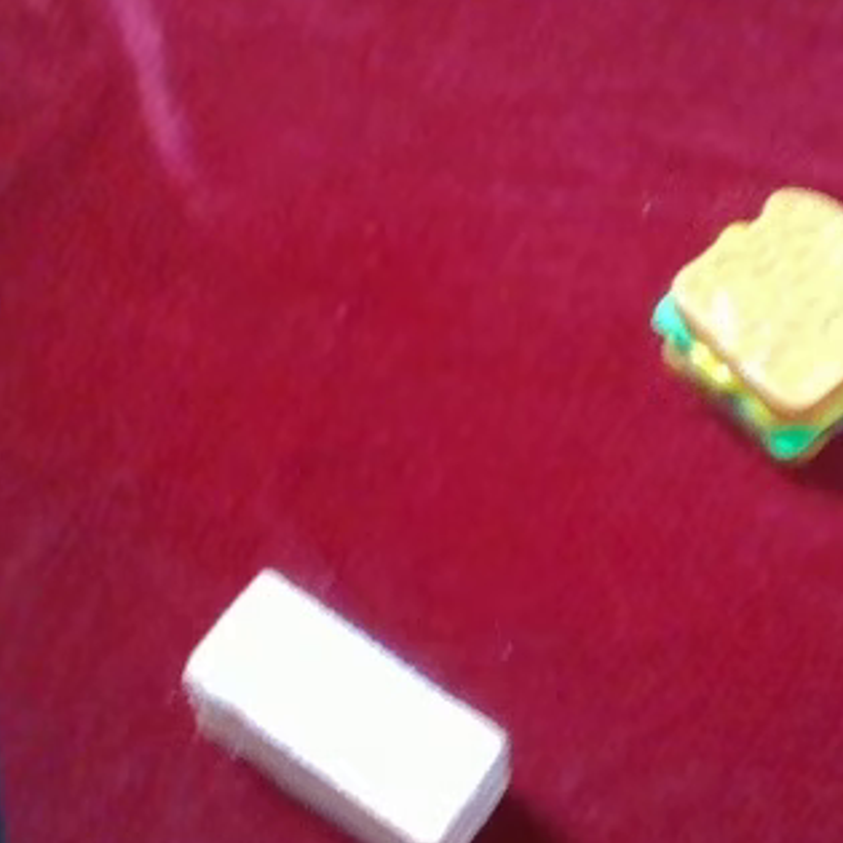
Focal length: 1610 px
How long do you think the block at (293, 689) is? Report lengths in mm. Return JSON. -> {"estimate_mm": 70}
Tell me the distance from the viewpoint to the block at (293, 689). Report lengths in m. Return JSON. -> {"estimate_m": 0.332}
